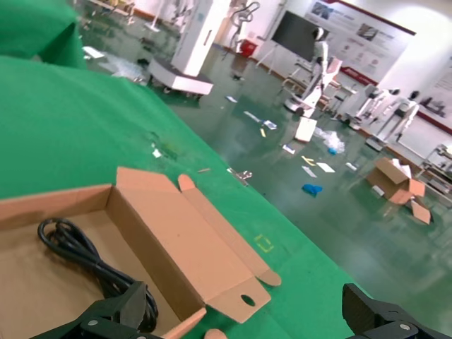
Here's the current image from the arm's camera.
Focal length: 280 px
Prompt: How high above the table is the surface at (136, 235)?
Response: about 2.4 cm

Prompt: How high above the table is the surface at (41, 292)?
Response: about 0.0 cm

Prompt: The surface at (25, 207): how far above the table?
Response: about 3.4 cm

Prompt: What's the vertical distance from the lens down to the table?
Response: about 34.9 cm

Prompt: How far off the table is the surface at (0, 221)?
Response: about 1.8 cm

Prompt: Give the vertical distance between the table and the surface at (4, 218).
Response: about 2.3 cm

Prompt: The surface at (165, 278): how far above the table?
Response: about 2.1 cm

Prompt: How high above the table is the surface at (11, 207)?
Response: about 3.9 cm

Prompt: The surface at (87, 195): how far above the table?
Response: about 3.7 cm

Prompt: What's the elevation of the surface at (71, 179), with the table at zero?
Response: about 0.0 cm

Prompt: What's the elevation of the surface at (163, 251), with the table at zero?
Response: about 4.8 cm

